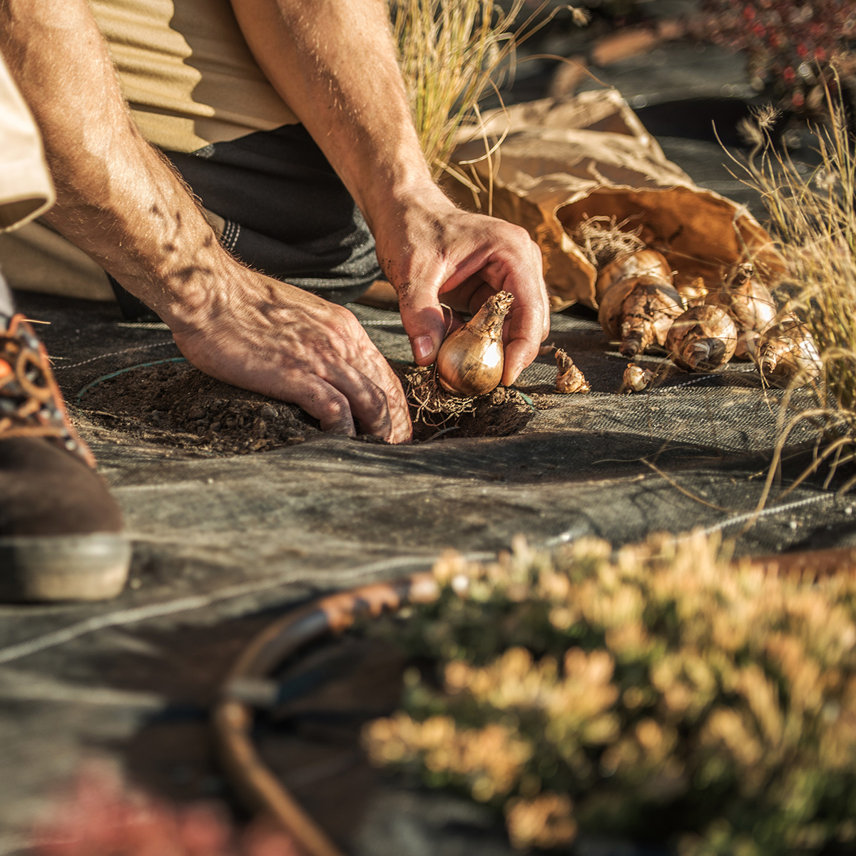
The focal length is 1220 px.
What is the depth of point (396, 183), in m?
0.89
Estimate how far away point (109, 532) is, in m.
0.58
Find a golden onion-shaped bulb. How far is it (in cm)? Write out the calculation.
Location: (475, 351)
Edges: (454, 394), (504, 291)
Apparent span = √((504 - 454)² + (394 - 291)²) = 114 px
Actual span ≈ 7.6 cm
Distance = focal length · actual span / apparent span = 1220 · 7.6 / 114 = 81.3 cm
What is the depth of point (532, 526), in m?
0.63
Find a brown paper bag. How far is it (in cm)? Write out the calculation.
Location: (600, 182)
Edges: (464, 141), (780, 260)
Apparent span = √((780 - 464)² + (260 - 141)²) = 338 px
Actual span ≈ 29.9 cm
Distance = focal length · actual span / apparent span = 1220 · 29.9 / 338 = 107.9 cm
